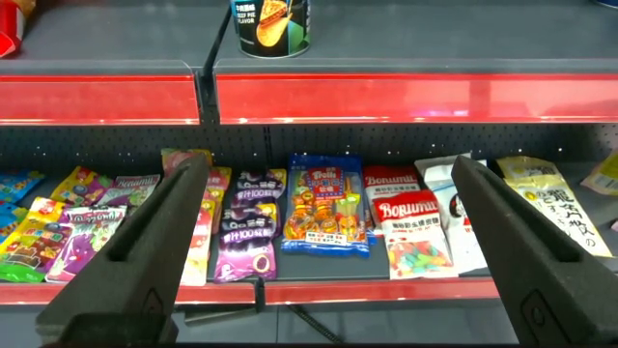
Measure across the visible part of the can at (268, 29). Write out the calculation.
True span ≈ 6.1 cm
Edges: (236, 29), (309, 29)
Span in pixels = 309 - 236 = 73 px
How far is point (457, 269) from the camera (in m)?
0.573
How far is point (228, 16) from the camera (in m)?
0.334
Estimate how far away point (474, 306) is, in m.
0.934
